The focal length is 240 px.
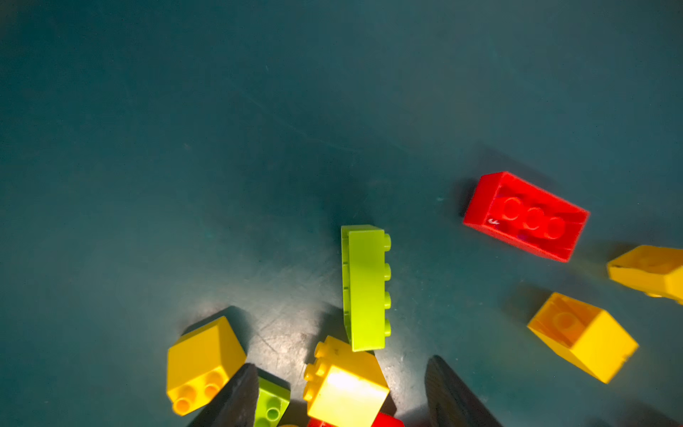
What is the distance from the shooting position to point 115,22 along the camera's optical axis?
0.128 metres

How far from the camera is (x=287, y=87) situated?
141mm

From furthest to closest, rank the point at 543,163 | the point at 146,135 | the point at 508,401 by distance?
the point at 508,401 → the point at 543,163 → the point at 146,135

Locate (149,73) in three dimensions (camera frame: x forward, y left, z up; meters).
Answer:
(0.133, 0.103, 0.082)

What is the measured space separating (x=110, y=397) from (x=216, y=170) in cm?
15.2

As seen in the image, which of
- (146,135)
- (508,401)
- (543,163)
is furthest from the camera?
(508,401)

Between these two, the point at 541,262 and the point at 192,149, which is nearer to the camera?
the point at 192,149

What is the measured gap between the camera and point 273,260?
153 mm

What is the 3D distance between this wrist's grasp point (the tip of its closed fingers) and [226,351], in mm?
81

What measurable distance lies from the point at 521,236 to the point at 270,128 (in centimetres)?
17.2

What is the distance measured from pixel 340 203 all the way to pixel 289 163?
0.039 meters

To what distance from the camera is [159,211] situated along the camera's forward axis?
0.467 feet

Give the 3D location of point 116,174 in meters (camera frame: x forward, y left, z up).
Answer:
(0.137, 0.126, 0.031)

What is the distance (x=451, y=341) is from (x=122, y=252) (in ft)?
0.734

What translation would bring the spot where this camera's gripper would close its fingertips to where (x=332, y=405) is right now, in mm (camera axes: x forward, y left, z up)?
(44, 2, -42)

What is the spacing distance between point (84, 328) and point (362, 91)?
0.712ft

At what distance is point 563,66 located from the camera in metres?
0.158

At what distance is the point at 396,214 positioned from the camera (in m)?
0.158

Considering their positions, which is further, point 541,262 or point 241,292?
point 541,262

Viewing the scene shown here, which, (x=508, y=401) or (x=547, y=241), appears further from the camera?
(x=508, y=401)

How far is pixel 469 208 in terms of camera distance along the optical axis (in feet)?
0.521

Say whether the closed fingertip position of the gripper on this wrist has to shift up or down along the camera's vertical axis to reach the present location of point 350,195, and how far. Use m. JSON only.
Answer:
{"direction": "up", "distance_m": 0.072}

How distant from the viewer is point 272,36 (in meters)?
0.137

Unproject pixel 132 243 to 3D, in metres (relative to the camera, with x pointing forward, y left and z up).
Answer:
(0.143, 0.122, -0.006)

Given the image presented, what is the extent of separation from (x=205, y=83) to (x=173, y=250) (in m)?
0.093

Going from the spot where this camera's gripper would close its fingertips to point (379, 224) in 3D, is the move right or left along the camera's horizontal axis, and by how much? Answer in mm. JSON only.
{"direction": "right", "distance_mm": 29}

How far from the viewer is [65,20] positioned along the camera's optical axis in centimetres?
12.5
